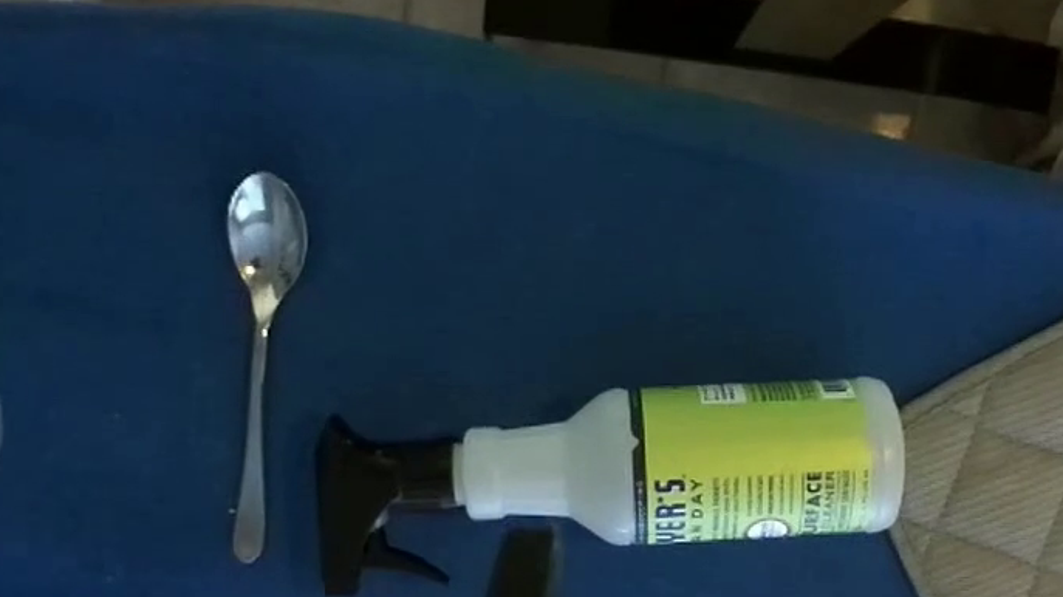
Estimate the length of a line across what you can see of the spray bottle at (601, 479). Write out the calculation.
Physical size ≈ 24.6 cm
Opposite edges: (320, 508), (903, 449)
Size in pixels = sqrt((903 - 320)^2 + (508 - 449)^2) = 586 px
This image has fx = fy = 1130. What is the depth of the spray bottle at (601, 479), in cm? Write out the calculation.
Distance from the camera = focal length * physical size / size in pixels = 1130 * 24.6 / 586 = 47.4 cm
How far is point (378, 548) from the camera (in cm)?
49.6
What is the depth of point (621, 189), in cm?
51.1
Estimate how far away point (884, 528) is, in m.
0.537
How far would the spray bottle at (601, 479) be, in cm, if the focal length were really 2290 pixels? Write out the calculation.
Distance from the camera = focal length * physical size / size in pixels = 2290 * 24.6 / 586 = 96.1 cm
